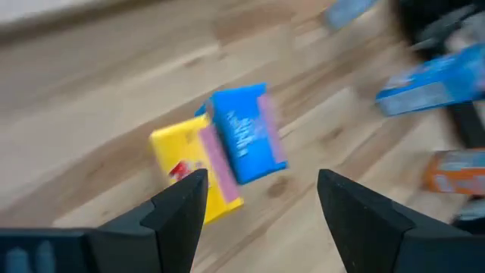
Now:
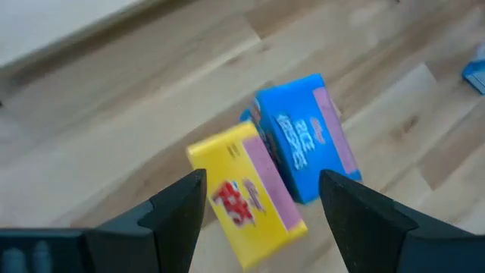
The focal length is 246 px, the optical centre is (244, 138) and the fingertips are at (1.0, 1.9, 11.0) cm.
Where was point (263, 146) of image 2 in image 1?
[214, 136]
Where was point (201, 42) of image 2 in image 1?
[167, 41]
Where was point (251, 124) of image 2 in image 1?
[206, 118]
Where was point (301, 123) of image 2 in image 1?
[246, 121]
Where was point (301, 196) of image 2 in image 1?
[241, 177]
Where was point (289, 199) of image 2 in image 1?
[231, 180]
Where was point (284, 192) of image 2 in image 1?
[228, 174]
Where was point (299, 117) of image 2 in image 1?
[245, 116]
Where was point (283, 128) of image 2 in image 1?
[231, 123]
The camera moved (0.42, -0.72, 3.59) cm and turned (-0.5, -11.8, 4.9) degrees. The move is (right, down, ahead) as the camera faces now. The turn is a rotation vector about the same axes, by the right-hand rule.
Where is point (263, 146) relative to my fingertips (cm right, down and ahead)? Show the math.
In image 1: (214, 136)
Lens distortion: small
Corrected for the turn = (214, 136) rotated by (0.5, 11.8, -4.9) degrees = (265, 134)
Parallax in y = 134 − 146 = -12 px
Pixels from centre = 134 − 138 = -4 px
Depth = (focal length × move down − pixels from centre × move ahead) ÷ parallax = (246 × (-0.72) − (-4) × 3.59) ÷ (-12) = (-177.12 − (-14.36)) ÷ (-12) = -162.76 ÷ (-12) = 13.6 cm
Right of the camera = (x − centre x) × depth ÷ focal length = (263 − 244) × 13.6 ÷ 246 = 1.1 cm
Down from the camera = (y − centre y) × depth ÷ focal length = (146 − 138) × 13.6 ÷ 246 = 0.4 cm
From the fingertips = (right, down, depth) − fingertips = (1.1, 0.4, 13.6) − (1.0, 1.9, 11.0) = (0.1, -1.5, 2.6) cm
Between the fingers? no
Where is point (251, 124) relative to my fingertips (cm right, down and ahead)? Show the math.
In image 1: (206, 118)
Lens distortion: small
Corrected for the turn = (206, 118) rotated by (0.5, 11.8, -4.9) degrees = (255, 117)
Parallax in y = 117 − 124 = -7 px, too small to triangulate
Depth ≈ 14.2 cm
Right of the camera = (x − centre x) × depth ÷ focal length = (251 − 244) × 14.2 ÷ 246 = 0.4 cm
Down from the camera = (y − centre y) × depth ÷ focal length = (124 − 138) × 14.2 ÷ 246 = -0.8 cm
From the fingertips = (right, down, depth) − fingertips = (0.4, -0.8, 14.2) − (1.0, 1.9, 11.0) = (-0.6, -2.7, 3.2) cm
Between the fingers? no
